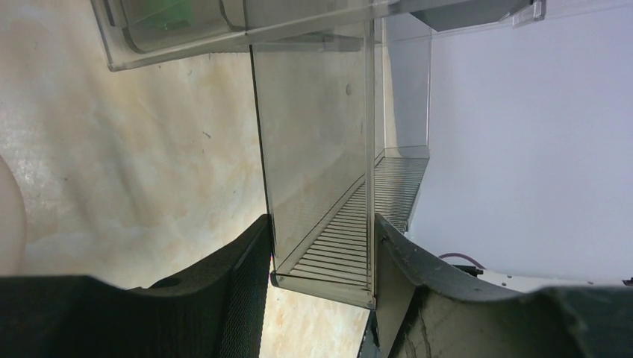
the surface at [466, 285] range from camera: 7 cm
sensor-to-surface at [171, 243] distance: 15 cm
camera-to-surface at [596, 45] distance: 56 cm
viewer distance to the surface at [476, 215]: 78 cm
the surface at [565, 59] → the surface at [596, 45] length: 5 cm
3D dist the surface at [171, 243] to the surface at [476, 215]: 77 cm
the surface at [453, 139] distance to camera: 71 cm
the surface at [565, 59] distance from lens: 58 cm
